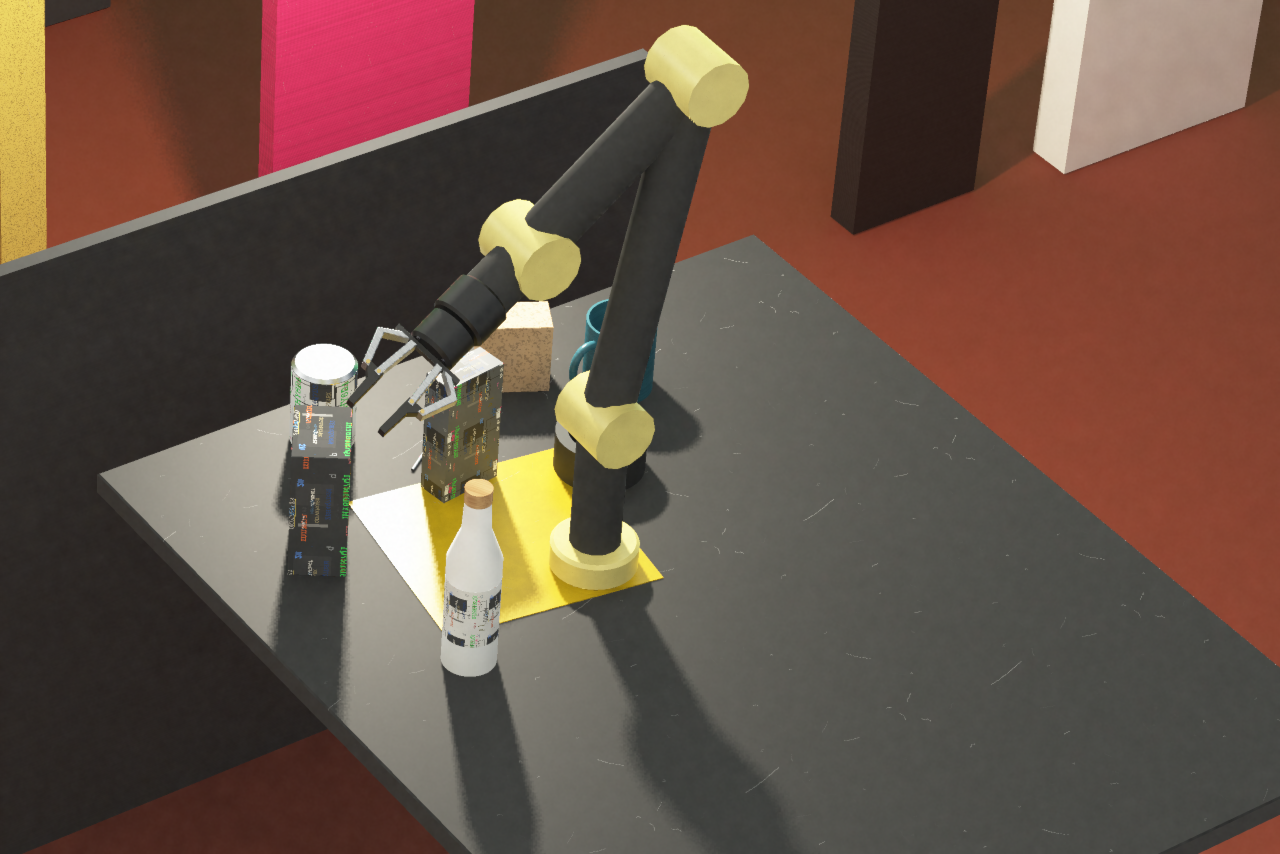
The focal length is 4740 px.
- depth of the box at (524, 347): 5.39 m
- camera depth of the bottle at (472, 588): 4.95 m
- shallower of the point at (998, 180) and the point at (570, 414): the point at (570, 414)
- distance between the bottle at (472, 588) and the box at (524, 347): 0.51 m
